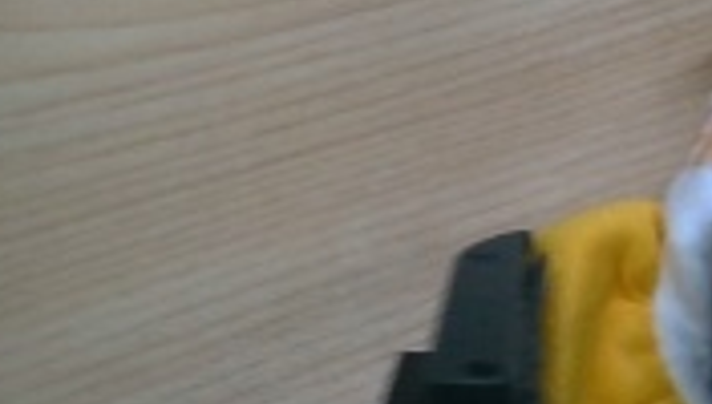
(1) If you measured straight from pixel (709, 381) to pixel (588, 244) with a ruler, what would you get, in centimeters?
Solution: About 2.0cm apart.
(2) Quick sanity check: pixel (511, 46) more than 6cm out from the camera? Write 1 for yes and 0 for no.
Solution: 1
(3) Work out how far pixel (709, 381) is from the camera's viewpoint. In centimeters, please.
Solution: I'd estimate 8.6cm.
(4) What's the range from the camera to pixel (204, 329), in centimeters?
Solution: Pixel (204, 329) sits about 12.1cm away.
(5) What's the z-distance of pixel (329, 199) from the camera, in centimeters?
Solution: Somewhere near 12.8cm.
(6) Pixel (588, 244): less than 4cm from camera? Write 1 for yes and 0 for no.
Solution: 0
